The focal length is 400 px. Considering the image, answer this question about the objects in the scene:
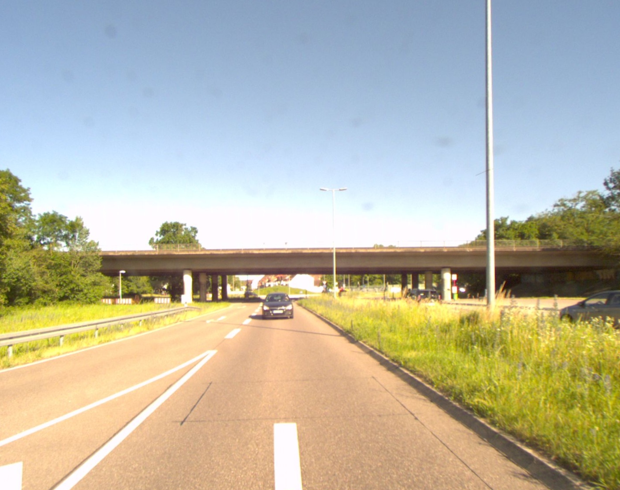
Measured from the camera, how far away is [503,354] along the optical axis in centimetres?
716

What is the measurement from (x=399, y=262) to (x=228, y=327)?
1485 inches

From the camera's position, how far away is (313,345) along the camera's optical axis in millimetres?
11771

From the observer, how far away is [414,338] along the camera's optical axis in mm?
9492

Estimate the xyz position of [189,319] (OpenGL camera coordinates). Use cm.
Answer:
(-756, -467, -2398)

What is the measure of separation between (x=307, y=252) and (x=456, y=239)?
18.1 m

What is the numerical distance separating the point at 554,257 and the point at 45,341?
56501mm

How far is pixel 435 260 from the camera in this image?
52.5 metres

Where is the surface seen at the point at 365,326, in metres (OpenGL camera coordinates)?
(1.71, -2.61, -12.63)

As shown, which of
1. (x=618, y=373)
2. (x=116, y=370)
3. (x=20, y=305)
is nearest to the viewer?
(x=618, y=373)

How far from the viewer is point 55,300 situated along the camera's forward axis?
130 ft

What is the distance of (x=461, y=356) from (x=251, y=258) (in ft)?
152

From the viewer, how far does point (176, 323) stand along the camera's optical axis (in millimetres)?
21072

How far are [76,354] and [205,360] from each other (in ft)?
16.0

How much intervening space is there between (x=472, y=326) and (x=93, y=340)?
1182 centimetres

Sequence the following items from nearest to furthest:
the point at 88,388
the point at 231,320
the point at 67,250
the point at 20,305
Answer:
the point at 88,388, the point at 231,320, the point at 20,305, the point at 67,250

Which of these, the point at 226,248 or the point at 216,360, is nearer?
the point at 216,360

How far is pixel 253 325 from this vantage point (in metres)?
18.4

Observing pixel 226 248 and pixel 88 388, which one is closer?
pixel 88 388

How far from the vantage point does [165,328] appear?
18361 millimetres

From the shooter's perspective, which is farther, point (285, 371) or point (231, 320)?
point (231, 320)

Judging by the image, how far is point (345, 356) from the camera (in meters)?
9.67

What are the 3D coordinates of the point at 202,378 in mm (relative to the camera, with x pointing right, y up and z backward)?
(-2150, -2645, -7550)
